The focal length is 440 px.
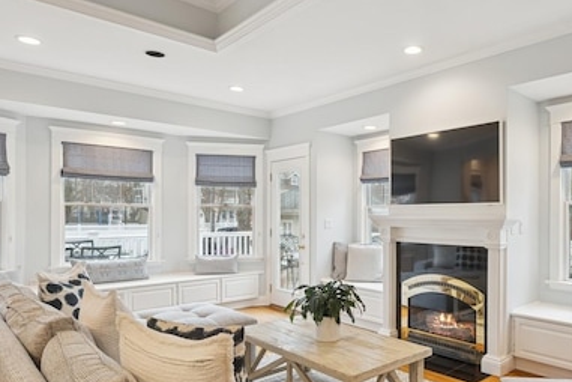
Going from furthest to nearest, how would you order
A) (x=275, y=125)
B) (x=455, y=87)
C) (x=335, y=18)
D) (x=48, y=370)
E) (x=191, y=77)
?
(x=275, y=125)
(x=191, y=77)
(x=455, y=87)
(x=335, y=18)
(x=48, y=370)

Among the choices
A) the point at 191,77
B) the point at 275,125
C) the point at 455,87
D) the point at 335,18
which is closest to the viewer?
the point at 335,18

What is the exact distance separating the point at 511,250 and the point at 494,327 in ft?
2.07

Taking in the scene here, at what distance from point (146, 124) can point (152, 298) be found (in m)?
2.00

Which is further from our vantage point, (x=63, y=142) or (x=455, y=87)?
(x=63, y=142)

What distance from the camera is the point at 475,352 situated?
3394mm

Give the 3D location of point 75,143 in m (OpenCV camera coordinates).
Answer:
(-2.28, -0.50, 5.41)

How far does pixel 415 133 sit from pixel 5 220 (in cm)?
416

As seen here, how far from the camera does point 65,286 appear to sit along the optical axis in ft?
10.7

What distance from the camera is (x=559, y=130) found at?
11.2 feet

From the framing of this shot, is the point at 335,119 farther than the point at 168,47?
Yes

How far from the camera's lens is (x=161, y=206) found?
587 cm

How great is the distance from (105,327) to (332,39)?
8.20 feet

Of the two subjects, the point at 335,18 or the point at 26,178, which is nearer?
the point at 335,18

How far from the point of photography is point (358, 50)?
11.9 ft

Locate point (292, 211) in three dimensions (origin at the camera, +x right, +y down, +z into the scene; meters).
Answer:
(0.11, 0.27, 5.72)

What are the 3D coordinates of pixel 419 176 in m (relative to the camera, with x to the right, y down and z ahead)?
(1.23, -0.13, 3.83)

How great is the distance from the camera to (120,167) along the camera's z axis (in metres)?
5.63

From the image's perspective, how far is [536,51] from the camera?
3078 millimetres

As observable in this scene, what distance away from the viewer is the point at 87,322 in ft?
7.86

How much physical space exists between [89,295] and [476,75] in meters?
3.17

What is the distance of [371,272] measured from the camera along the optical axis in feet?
16.2

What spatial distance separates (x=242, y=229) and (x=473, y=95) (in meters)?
3.68
